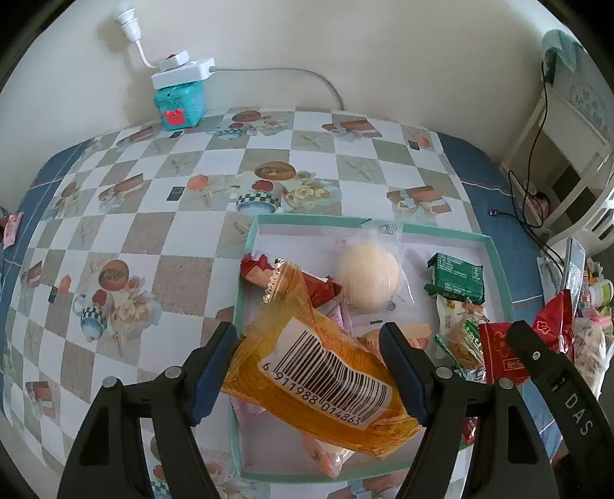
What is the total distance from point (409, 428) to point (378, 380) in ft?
0.11

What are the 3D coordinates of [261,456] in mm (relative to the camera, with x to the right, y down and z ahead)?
(-37, 159, 143)

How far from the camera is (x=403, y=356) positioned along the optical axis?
0.08 metres

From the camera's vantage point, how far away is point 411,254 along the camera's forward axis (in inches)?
9.57

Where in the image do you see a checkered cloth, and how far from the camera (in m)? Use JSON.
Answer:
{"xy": [153, 214], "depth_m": 0.246}

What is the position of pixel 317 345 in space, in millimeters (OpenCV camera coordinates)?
(4, 32, 89)

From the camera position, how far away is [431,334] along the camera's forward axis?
0.20m

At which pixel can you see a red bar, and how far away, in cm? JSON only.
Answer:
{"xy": [318, 286], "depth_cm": 17.3}

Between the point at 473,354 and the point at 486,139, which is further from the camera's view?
the point at 486,139

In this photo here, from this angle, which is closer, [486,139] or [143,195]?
[143,195]

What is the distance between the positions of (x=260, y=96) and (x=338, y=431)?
489 mm

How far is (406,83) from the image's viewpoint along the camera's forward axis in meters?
0.32

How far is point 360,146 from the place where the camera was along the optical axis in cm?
33.2

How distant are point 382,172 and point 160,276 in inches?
12.18

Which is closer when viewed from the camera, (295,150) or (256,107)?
(295,150)

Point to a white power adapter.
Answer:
(183,75)

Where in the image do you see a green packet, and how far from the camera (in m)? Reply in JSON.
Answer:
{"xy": [456, 278], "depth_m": 0.204}

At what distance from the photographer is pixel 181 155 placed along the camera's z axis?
301 millimetres

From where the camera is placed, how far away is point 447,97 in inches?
12.98

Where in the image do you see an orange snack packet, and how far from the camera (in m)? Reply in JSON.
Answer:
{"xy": [326, 368], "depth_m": 0.085}

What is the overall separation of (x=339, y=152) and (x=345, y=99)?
6.41 inches

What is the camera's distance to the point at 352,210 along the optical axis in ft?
0.87
